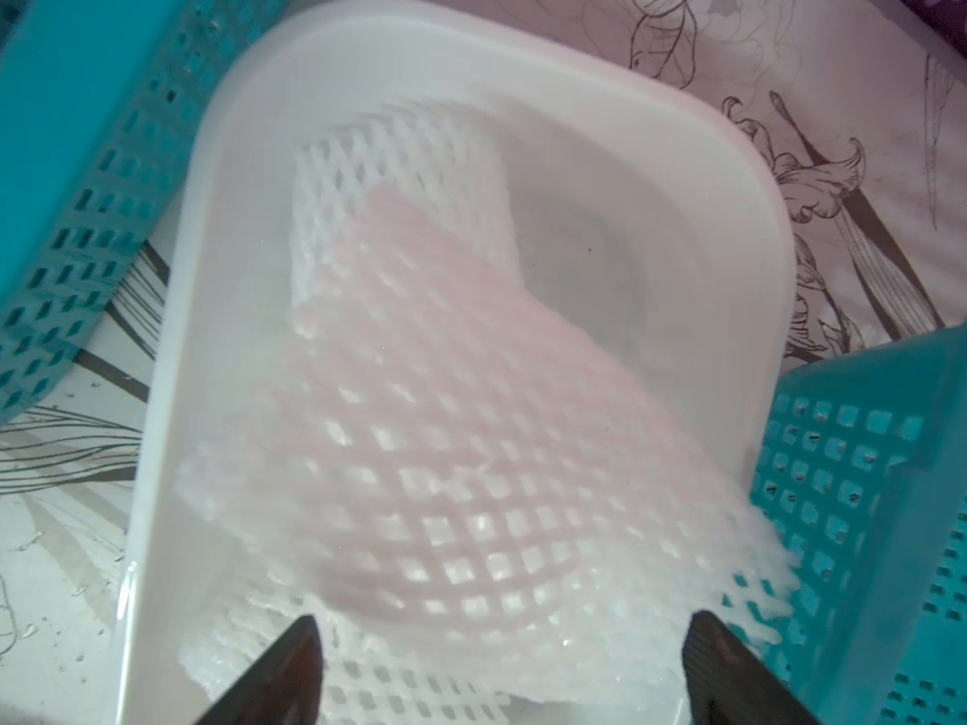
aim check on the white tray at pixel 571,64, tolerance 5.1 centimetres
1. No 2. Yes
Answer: 1. No
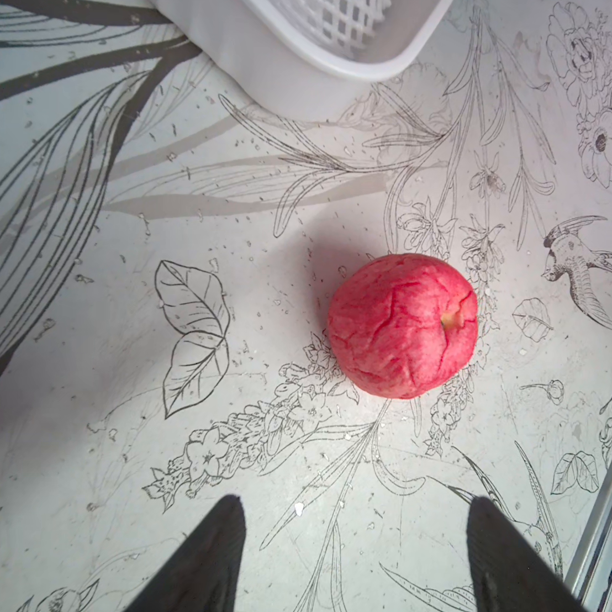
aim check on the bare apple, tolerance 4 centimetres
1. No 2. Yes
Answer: 2. Yes
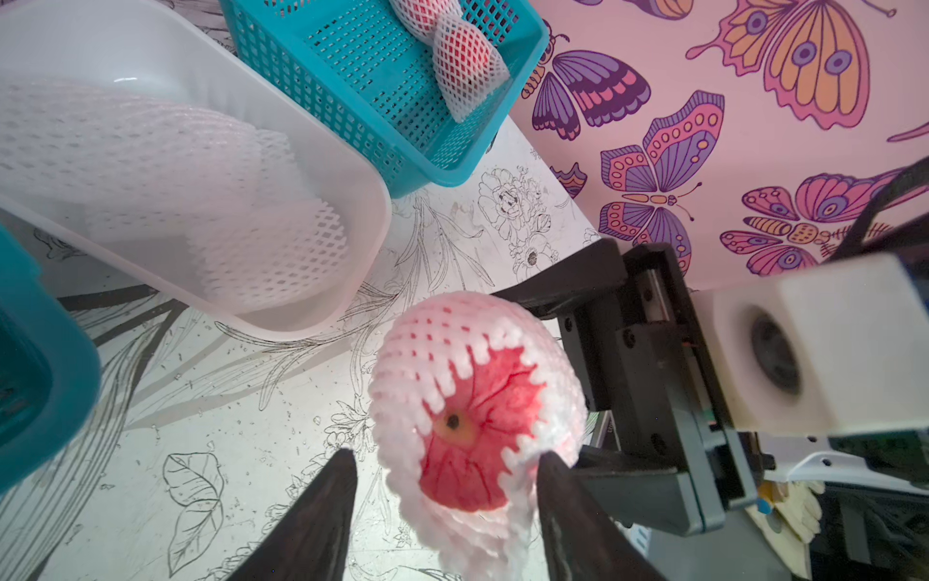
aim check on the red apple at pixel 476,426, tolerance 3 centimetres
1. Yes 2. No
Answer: 1. Yes
